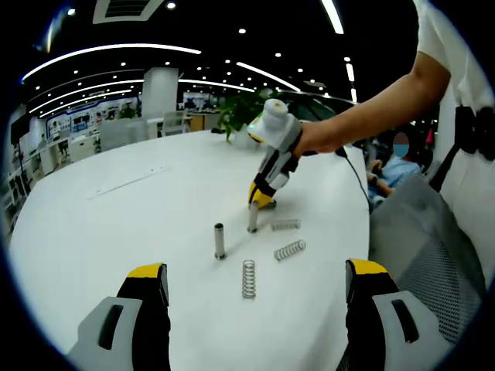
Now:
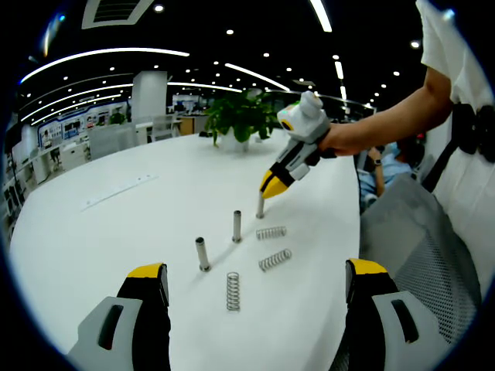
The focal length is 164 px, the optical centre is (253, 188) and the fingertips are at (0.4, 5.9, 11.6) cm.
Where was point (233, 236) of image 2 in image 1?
[248, 227]
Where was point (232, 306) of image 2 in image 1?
[247, 293]
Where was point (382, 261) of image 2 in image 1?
[389, 258]
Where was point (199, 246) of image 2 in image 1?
[217, 232]
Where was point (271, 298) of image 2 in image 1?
[285, 287]
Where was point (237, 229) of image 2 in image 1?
[252, 220]
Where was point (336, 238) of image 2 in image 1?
[346, 234]
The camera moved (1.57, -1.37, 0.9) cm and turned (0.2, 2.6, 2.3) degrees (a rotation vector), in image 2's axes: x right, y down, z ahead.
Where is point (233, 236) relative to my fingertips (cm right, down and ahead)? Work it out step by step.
Match in image 1: (248, 227)
Lens distortion: small
Without the rotation = (248, 227) rotated by (-0.2, -2.6, -2.3) degrees = (242, 228)
Parallax in x = 242 - 233 = 9 px, too small to triangulate
Depth by eye ≈ 26.9 cm
Right of the camera ≈ -3.4 cm
Down from the camera ≈ 8.2 cm
From the fingertips = (right, down, depth) - fingertips = (-3.4, 8.2, 26.9) - (0.4, 5.9, 11.6) = (-3.8, 2.3, 15.3) cm
Between the fingers? no
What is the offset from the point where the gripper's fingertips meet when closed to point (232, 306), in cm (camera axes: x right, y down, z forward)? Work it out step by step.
Match in image 1: (247, 293)
Lens distortion: too large to triangulate
Depth by eye ≈ 16.3 cm
Right of the camera ≈ -2.6 cm
Down from the camera ≈ 14.5 cm
From the fingertips = (right, down, depth) - fingertips = (-2.6, 14.5, 16.3) - (0.4, 5.9, 11.6) = (-3.0, 8.6, 4.7) cm
Between the fingers? no
